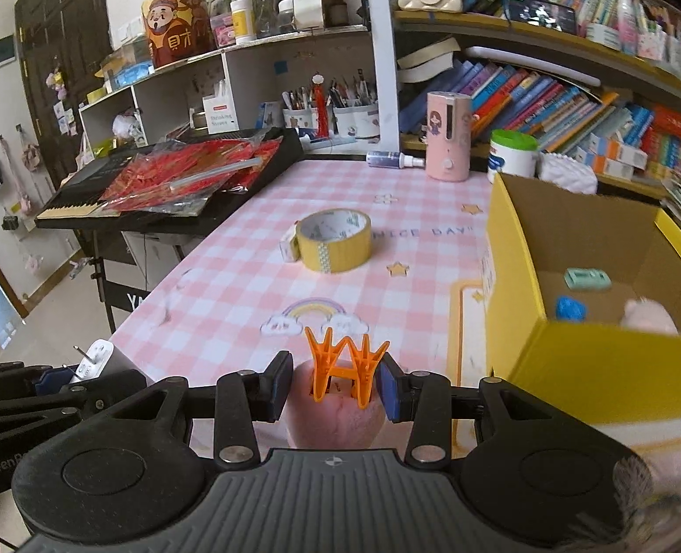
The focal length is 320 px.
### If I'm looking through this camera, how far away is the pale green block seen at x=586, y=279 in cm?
31.6

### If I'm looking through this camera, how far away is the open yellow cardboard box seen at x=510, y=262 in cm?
23.1

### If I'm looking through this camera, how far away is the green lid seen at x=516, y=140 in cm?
49.0

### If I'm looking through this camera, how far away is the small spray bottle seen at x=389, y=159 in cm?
63.7

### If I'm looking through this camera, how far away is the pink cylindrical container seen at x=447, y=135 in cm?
52.5

